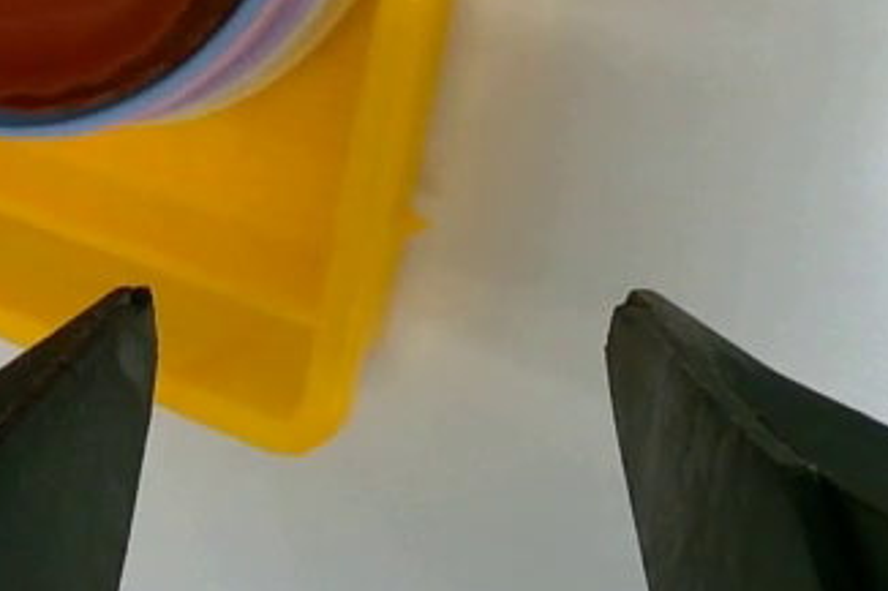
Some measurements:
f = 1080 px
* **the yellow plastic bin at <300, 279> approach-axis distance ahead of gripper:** 4.7 inches
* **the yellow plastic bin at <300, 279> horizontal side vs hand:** left
